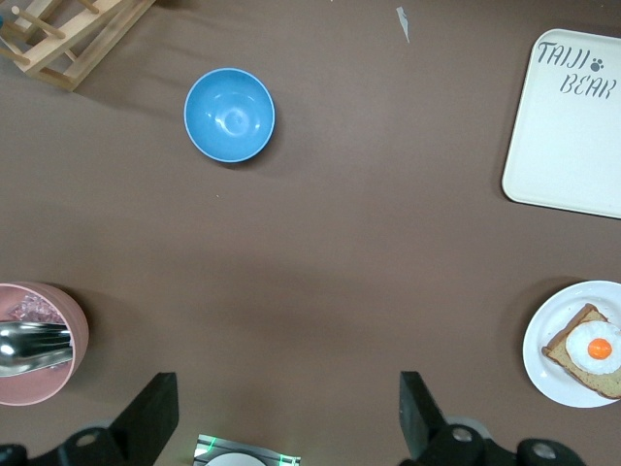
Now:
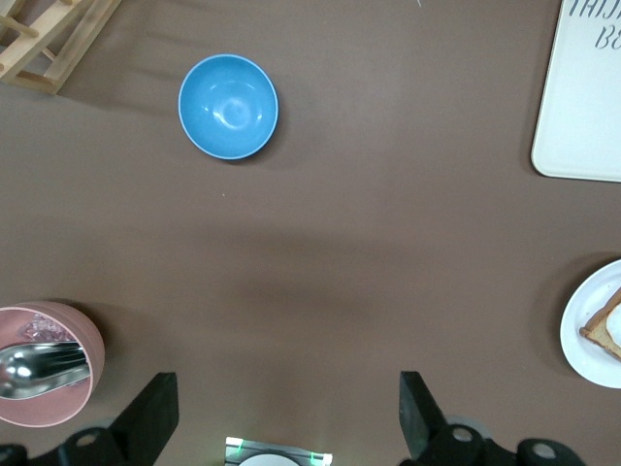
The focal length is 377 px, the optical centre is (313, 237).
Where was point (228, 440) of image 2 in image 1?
[200, 437]
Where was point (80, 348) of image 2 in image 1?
[65, 331]
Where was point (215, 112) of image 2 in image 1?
[218, 118]
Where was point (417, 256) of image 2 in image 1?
[394, 267]
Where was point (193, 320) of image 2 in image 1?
[177, 313]
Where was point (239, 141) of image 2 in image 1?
[236, 146]
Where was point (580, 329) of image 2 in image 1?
[542, 348]
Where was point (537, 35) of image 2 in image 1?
[510, 76]
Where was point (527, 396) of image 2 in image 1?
[491, 411]
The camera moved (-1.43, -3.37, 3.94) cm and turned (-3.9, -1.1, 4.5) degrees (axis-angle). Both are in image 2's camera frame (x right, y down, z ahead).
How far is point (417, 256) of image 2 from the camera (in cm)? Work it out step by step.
Same point in image 1: (394, 267)
Lens distortion: small
Without the rotation = (394, 267) rotated by (3.9, 1.1, -4.5) degrees = (402, 235)
Shift in y = 235 - 256 = -21 px
Pixels from centre = 235 - 237 = -2 px
Depth = (focal length * move down - pixels from centre * move ahead) / shift = (377 * (-3.37) - (-2) * 3.94) / (-21) = (-1270.49 - (-7.88)) / (-21) = -1262.61 / (-21) = 60.1 cm
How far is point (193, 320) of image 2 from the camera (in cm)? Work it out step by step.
Same point in image 1: (177, 313)
Lens distortion: small
Without the rotation = (177, 313) rotated by (3.9, 1.1, -4.5) degrees = (192, 296)
Shift in y = 296 - 320 = -24 px
Pixels from centre = 296 - 237 = 59 px
Depth = (focal length * move down - pixels from centre * move ahead) / shift = (377 * (-3.37) - 59 * 3.94) / (-24) = (-1270.49 - 232.46) / (-24) = -1502.95 / (-24) = 62.6 cm
